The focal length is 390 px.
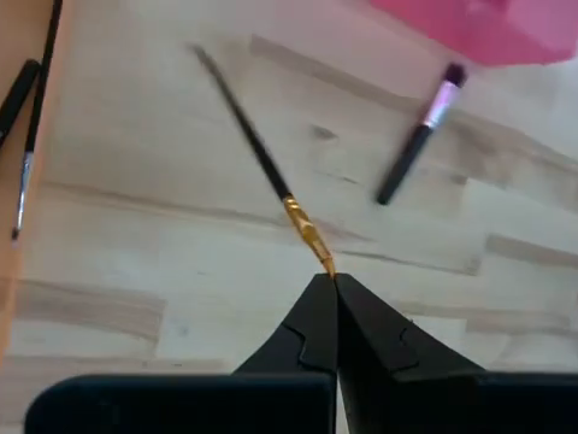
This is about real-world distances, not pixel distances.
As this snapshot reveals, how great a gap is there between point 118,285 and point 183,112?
11.2 centimetres

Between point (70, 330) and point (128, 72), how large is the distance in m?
0.154

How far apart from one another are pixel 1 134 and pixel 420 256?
0.306 meters

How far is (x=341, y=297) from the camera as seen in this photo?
0.289 feet

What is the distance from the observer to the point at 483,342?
0.389 metres

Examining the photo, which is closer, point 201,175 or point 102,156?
point 102,156

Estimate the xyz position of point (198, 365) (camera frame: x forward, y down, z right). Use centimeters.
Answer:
(26.5, 10.1, -6.2)

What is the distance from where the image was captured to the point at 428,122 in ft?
1.029

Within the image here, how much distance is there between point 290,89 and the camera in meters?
0.269

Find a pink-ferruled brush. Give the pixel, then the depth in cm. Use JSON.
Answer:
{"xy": [416, 139], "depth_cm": 31.3}

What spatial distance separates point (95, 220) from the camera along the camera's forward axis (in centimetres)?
22.9

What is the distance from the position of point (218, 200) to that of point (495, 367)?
0.345 m

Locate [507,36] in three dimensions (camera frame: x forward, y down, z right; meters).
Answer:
(0.277, -0.130, 0.158)

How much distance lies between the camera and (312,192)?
286 millimetres

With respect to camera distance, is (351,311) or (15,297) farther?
(15,297)

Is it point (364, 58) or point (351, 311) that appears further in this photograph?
point (364, 58)

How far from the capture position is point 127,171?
23.3 cm

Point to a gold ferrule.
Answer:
[300, 220]

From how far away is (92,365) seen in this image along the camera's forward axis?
0.778 feet
